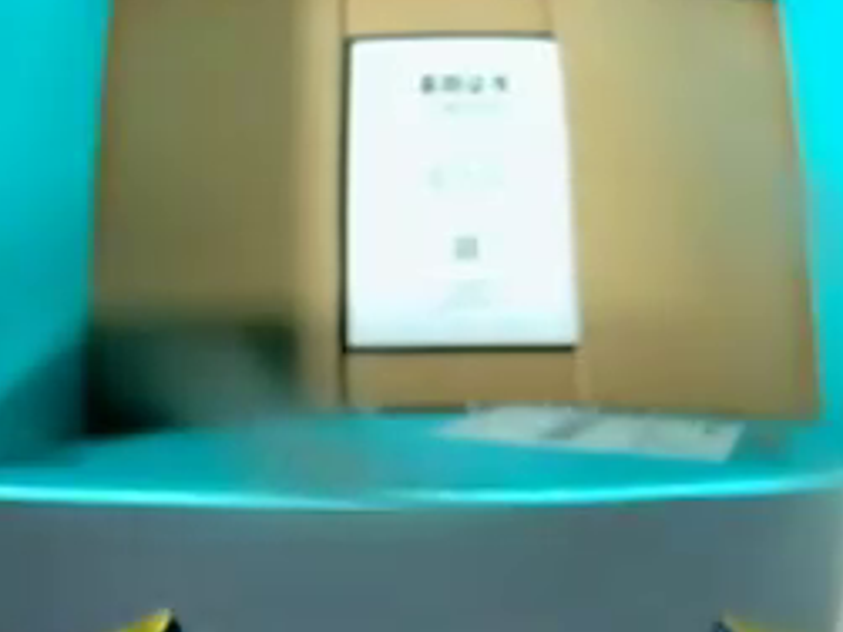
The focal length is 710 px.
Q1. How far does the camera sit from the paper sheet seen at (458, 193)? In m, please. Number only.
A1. 0.345

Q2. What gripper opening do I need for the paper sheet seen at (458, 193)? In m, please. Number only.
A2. 0.112

